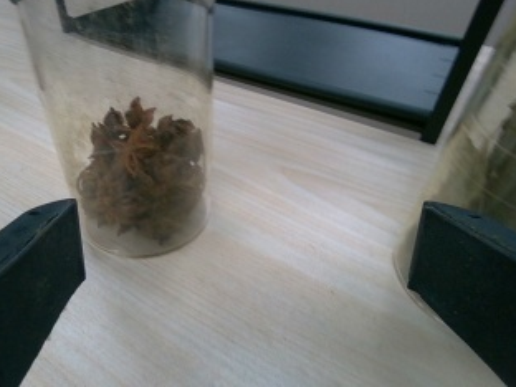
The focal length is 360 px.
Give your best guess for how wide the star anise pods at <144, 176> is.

5.0 centimetres

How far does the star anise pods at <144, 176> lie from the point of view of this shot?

13.6 centimetres

